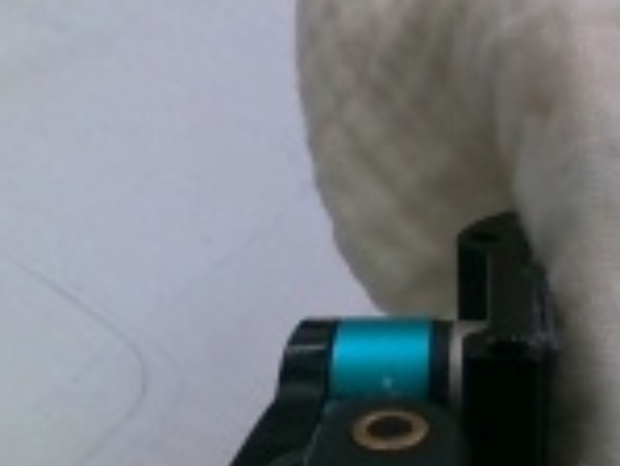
Who's farther from the camera here, the spot at (168, 376) or the spot at (597, 164)? spot at (168, 376)
Is distance camera to the spot at (172, 455) smaller than 70 cm? (yes/no) yes
does the spot at (68, 409) exceed 20 cm in distance from the camera
(yes/no) yes
